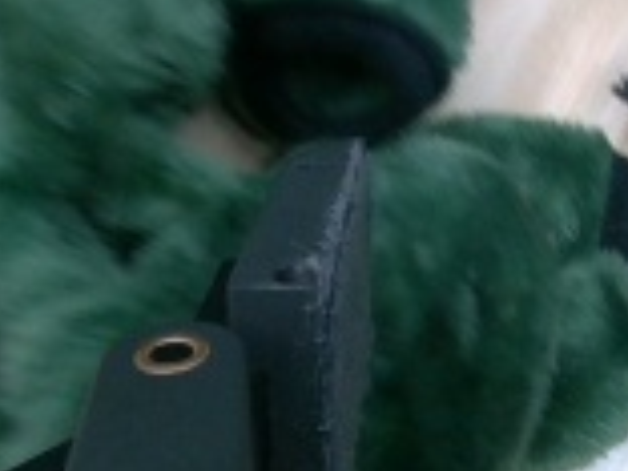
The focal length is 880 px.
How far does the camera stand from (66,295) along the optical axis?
0.12 metres

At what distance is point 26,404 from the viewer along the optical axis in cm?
12.1

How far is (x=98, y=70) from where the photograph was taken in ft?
0.45

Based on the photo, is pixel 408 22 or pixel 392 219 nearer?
pixel 392 219

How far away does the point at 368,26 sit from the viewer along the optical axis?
0.16 m

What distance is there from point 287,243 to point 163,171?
0.06 metres

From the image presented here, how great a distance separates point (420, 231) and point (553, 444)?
0.161 feet

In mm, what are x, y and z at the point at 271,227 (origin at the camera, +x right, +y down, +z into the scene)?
(-4, -1, 85)

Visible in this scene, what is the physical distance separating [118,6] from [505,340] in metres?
0.08

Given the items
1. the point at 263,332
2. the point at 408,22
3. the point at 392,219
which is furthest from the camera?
the point at 408,22

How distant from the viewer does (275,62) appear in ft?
0.56

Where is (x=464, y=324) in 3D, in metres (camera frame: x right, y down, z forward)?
(0.022, 0.013, 0.127)

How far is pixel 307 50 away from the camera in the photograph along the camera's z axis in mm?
164

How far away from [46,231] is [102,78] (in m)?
0.03

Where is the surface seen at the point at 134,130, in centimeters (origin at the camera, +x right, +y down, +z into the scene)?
(-2.7, -1.7, 14.1)

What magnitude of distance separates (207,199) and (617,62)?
4.74 inches

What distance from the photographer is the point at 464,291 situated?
0.13 metres

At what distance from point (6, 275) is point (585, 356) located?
0.09 meters

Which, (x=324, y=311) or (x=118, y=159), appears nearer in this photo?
(x=324, y=311)

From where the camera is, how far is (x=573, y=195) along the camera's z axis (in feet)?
0.53

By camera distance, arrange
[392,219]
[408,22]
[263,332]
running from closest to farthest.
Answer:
[263,332] → [392,219] → [408,22]

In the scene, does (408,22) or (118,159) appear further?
(408,22)

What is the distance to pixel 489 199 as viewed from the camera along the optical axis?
0.423ft
